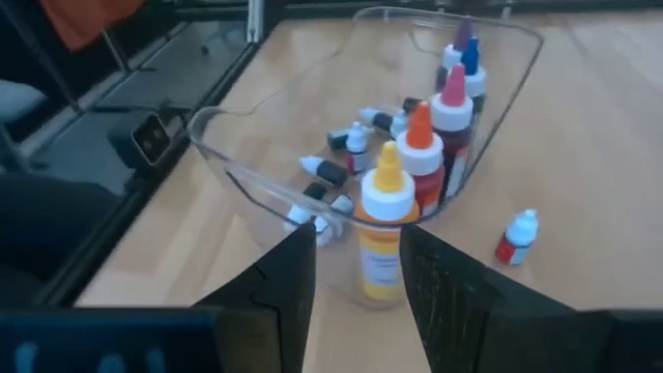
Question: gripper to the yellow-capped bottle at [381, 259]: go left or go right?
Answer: right

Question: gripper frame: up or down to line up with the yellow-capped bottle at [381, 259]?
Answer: down

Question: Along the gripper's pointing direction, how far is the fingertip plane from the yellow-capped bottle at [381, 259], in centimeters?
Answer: 6.0

